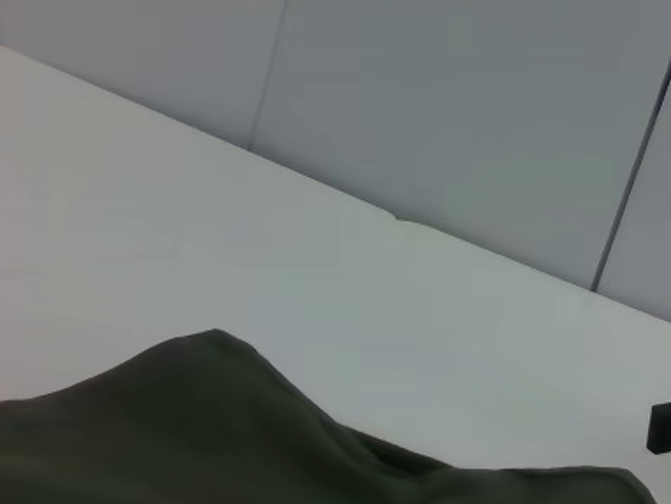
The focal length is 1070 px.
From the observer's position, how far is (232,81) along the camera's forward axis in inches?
41.03

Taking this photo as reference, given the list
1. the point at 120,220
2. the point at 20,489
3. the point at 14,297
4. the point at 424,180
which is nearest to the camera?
the point at 20,489

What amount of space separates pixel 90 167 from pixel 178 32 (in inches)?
11.70

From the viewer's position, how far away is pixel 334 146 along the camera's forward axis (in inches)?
38.94

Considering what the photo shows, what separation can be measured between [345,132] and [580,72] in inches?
8.94

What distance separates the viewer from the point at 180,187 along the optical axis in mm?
828

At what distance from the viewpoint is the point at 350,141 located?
0.98 metres

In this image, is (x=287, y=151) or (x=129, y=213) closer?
(x=129, y=213)

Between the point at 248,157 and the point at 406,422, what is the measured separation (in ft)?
1.72

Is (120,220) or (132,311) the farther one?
(120,220)

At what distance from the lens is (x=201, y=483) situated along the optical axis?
0.41m

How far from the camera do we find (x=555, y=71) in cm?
87.1

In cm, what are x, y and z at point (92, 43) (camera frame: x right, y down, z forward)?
(-25.4, -21.9, 111.8)

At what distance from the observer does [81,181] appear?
772mm

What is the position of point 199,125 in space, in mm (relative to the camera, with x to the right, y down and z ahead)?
(-135, -126, 1063)

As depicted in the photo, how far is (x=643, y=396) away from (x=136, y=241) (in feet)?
1.07

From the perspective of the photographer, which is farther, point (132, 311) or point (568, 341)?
point (568, 341)

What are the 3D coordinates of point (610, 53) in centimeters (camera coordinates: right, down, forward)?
(21.9, -15.8, 84.7)

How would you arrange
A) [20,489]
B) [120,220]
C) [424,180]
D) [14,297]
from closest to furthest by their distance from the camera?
[20,489], [14,297], [120,220], [424,180]

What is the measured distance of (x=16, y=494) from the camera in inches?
14.57

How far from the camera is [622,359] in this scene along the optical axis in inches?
27.99

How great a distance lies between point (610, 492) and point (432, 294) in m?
0.30

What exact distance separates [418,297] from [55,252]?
0.24 meters
